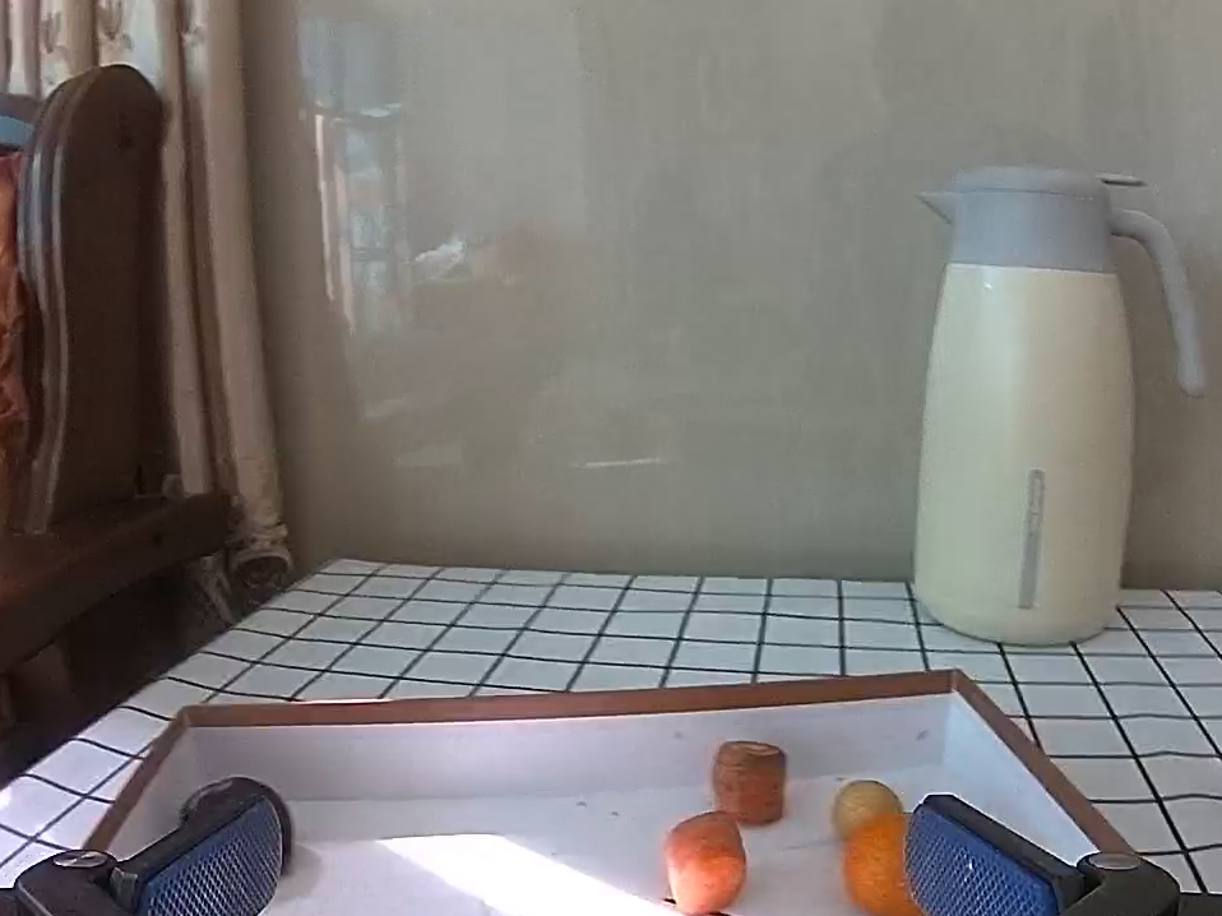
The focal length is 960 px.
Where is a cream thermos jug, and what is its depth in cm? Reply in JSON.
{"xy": [1026, 419], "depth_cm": 47.1}
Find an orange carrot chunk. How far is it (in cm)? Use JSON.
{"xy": [707, 859], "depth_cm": 30.2}
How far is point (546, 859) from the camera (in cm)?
33.9
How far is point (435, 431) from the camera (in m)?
0.701
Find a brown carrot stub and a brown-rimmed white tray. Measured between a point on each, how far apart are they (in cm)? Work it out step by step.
Brown carrot stub: at (748, 782), depth ~ 35.1 cm
Brown-rimmed white tray: at (573, 706), depth ~ 37.5 cm
Difference across the image ~ 7.1 cm
Depth difference = 37.5 - 35.1 = 2.4 cm
Straight-line distance = sqrt(difference across the image**2 + depth difference**2) = sqrt(7.1**2 + 2.4**2) = 7.5 cm
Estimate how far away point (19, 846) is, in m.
0.339
